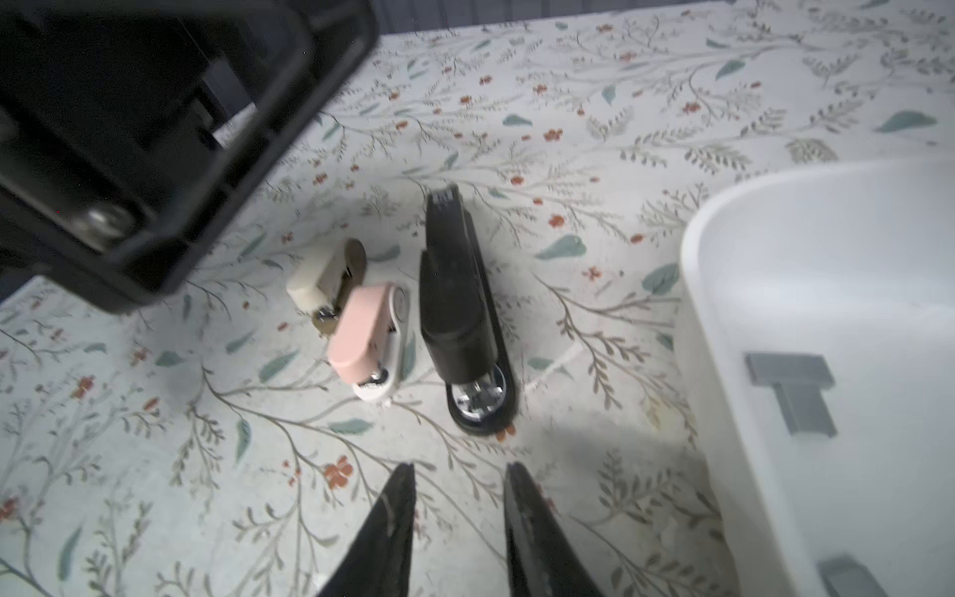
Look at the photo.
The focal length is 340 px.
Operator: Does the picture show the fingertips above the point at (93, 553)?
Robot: yes
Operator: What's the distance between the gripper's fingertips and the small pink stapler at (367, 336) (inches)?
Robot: 3.8 in
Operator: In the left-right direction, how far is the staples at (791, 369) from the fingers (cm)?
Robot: right: 14.6 cm
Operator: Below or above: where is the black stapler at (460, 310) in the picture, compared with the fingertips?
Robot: above
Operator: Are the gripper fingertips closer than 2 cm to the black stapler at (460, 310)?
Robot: no
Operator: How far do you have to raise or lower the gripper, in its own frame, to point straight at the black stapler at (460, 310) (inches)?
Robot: up: 0.9 in
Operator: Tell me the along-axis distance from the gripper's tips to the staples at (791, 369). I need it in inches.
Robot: 2.1 in
